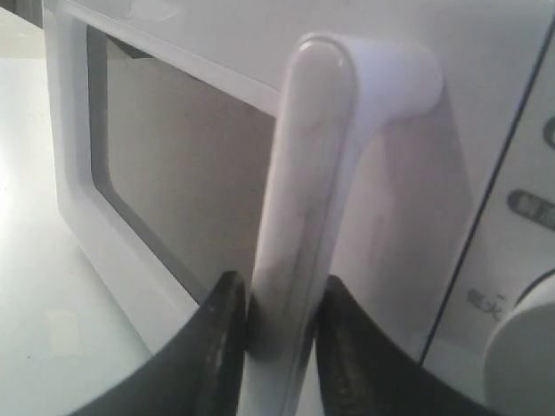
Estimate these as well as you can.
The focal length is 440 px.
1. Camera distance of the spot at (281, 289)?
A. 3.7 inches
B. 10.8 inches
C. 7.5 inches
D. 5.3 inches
A. 3.7 inches
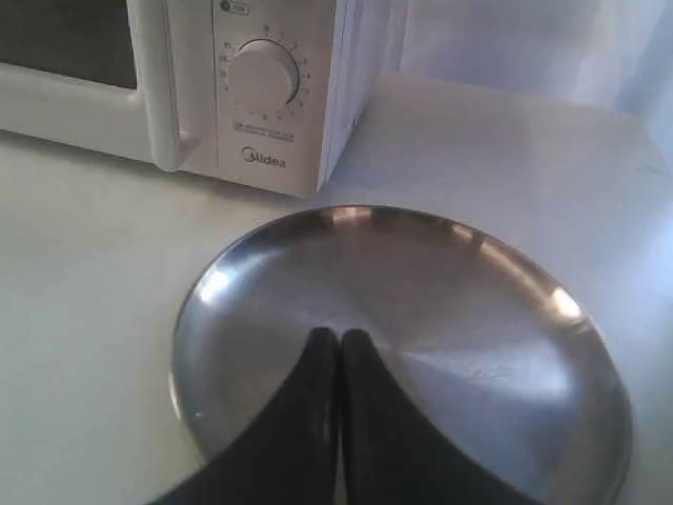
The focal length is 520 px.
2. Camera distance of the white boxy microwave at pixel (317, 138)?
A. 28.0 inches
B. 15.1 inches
B. 15.1 inches
